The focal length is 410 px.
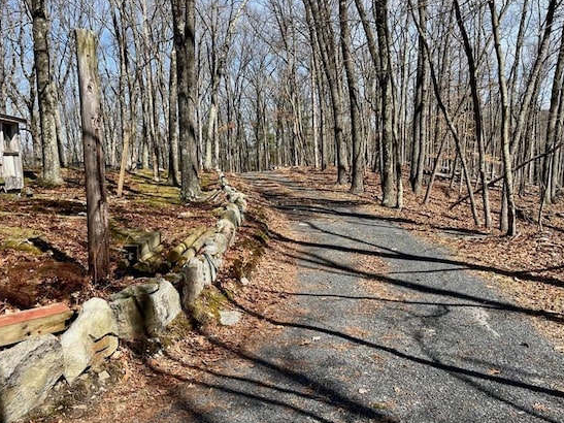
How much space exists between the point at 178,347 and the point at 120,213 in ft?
15.7

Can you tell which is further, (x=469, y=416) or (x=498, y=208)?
(x=498, y=208)

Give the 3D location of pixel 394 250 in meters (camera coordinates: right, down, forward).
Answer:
(2.27, 0.78, 8.36)

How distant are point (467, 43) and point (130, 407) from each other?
10123mm

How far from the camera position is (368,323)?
5.14 meters

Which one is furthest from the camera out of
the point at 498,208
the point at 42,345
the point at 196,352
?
the point at 498,208

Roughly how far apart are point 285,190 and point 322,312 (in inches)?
445

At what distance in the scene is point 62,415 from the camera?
10.1 ft

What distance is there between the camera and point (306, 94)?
40.7 metres

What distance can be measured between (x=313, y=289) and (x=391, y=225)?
4711 mm

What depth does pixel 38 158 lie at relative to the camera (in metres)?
25.7

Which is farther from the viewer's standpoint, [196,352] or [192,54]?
[192,54]

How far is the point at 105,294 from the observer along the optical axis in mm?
4423

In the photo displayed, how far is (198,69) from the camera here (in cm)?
2819

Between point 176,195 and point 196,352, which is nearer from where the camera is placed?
point 196,352

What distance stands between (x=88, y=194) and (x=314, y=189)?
1241cm

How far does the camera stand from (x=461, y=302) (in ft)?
18.7

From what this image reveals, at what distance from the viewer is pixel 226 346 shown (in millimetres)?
4584

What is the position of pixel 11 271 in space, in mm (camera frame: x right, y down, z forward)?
(-3103, 692, 4597)

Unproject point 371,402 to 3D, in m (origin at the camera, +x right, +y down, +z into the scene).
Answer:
(0.74, 1.59, 3.46)

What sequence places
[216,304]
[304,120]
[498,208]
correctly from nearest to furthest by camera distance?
[216,304] < [498,208] < [304,120]

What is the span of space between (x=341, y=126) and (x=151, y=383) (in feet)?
47.2

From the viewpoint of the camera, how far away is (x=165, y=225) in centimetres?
754
